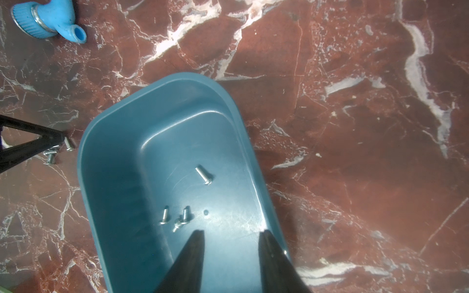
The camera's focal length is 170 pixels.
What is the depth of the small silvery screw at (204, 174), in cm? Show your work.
Real size ≈ 2.3 cm
Opposite edges: (198, 166), (210, 183)
Apparent size = √((210 - 198)² + (183 - 166)²) = 21 px
Depth = focal length · real size / apparent size = 170 · 2.3 / 21 = 18.6 cm
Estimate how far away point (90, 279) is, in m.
0.247
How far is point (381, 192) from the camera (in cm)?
15.4
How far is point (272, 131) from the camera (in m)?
0.177
